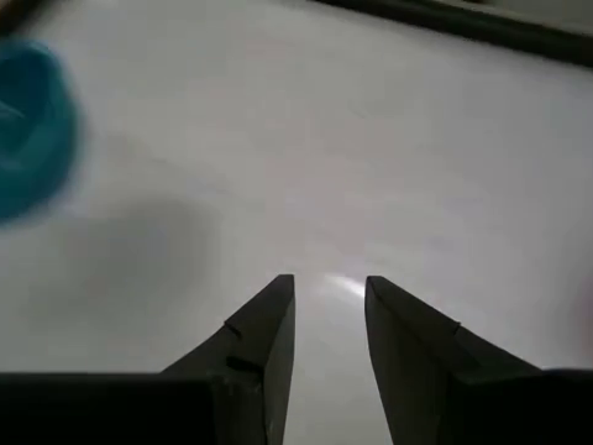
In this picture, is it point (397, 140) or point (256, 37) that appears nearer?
point (397, 140)

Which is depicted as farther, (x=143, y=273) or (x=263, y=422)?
(x=143, y=273)

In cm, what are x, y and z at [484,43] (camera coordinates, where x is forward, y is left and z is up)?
(42.7, -20.0, 19.0)

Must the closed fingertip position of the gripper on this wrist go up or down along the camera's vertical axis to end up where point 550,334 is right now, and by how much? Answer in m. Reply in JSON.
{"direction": "down", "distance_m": 0.062}

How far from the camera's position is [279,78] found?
45.8cm

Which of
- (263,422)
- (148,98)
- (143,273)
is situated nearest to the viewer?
(263,422)

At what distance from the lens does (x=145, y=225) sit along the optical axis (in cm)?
39.5

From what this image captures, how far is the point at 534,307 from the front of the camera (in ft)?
0.985

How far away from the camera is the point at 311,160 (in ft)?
1.304

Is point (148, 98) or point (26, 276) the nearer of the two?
point (26, 276)

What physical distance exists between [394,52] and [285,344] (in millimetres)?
434

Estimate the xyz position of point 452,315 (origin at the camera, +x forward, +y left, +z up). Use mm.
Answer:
(307, -119, -71)

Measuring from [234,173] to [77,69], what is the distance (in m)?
0.313

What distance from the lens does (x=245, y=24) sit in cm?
51.5

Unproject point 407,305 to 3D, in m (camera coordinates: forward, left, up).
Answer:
(0.084, -0.023, -0.017)

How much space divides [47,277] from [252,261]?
0.691ft

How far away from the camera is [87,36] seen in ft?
1.863

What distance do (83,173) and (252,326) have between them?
44.3 centimetres

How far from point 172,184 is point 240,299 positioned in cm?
15.1

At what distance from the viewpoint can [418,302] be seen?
0.085 meters

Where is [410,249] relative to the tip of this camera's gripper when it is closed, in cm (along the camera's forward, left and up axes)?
(22.8, -8.8, -0.3)

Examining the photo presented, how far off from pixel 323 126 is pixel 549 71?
8.95 inches

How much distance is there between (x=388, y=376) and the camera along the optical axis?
8.5 centimetres

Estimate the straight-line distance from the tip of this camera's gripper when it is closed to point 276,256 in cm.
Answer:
24.8

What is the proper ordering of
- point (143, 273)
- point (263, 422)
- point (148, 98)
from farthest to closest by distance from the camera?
1. point (148, 98)
2. point (143, 273)
3. point (263, 422)

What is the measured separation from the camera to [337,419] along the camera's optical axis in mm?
287

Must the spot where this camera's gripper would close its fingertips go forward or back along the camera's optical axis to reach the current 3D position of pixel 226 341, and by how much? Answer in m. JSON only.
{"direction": "back", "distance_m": 0.042}
